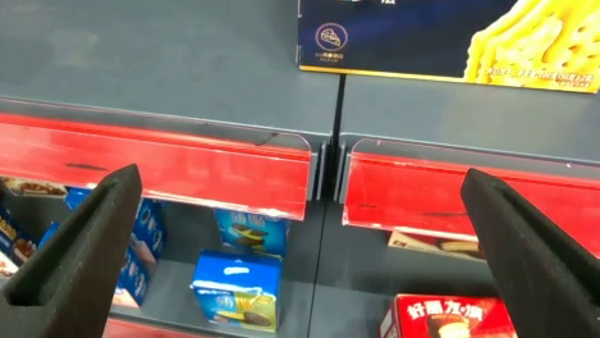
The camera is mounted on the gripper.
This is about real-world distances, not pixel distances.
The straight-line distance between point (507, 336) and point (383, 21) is 16.0 in.
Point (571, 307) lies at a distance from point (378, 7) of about 6.9 in.
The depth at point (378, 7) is 8.5 in.
